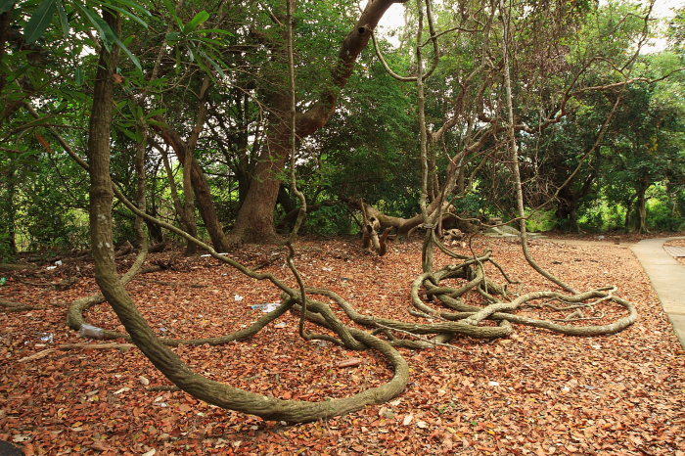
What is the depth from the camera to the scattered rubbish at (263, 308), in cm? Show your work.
Edges: (250, 307), (279, 305)
Real size across the view: about 31.8 cm
Apparent size = sqrt((279 - 250)^2 + (307 - 305)^2) = 29 px
Focal length: about 400 px
Depth = focal length * real size / apparent size = 400 * 31.8 / 29 = 438.6 cm
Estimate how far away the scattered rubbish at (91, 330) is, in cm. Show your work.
Edges: (78, 330), (104, 334)
Real size across the view: about 21.8 cm
Apparent size = sqrt((104 - 78)^2 + (334 - 330)^2) = 26 px
Depth = focal length * real size / apparent size = 400 * 21.8 / 26 = 335.4 cm
